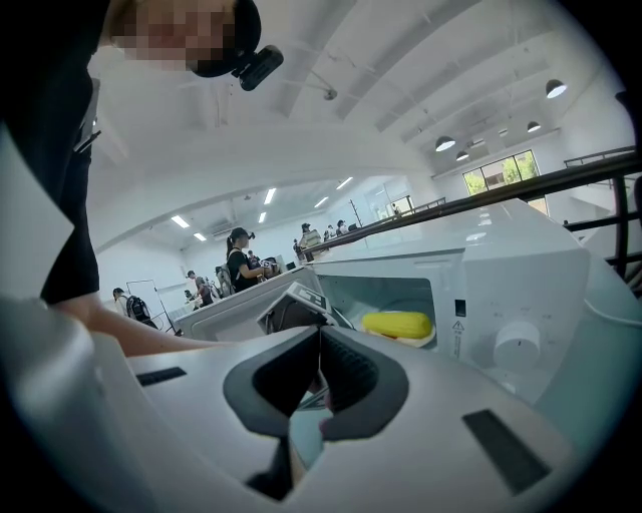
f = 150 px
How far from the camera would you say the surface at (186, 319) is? 25.3 centimetres.
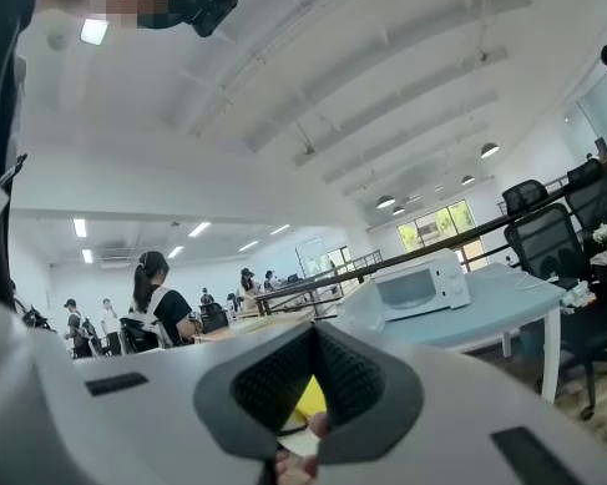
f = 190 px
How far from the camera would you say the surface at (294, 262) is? 531.5 centimetres.
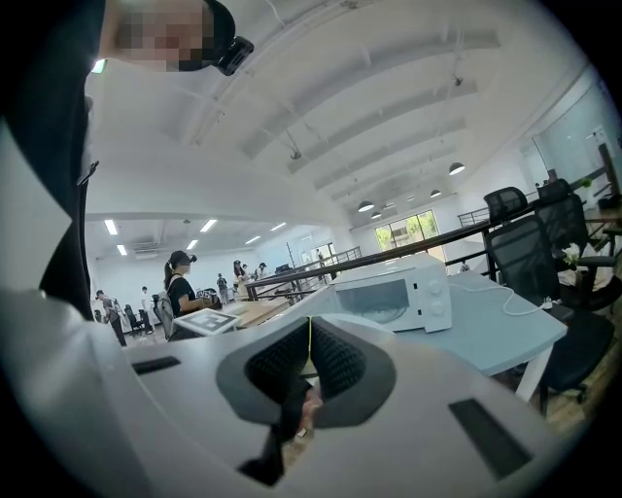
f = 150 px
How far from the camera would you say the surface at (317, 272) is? 147.3 centimetres.
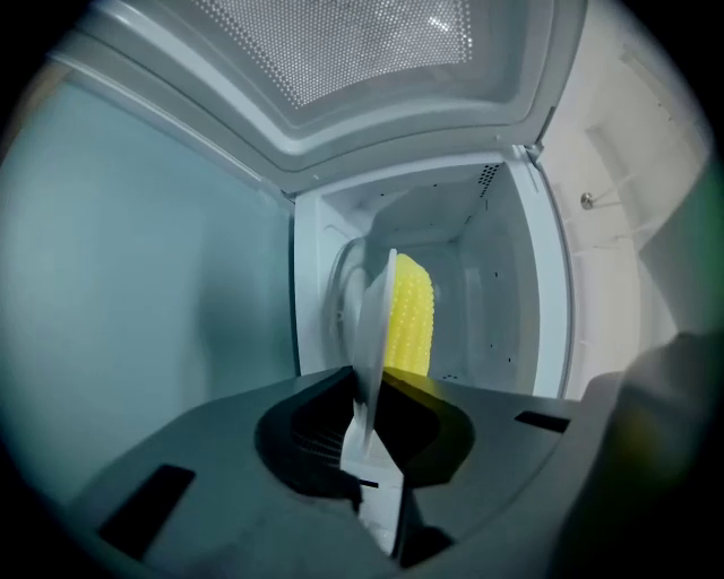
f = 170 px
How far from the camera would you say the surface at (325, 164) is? 12.2 centimetres.
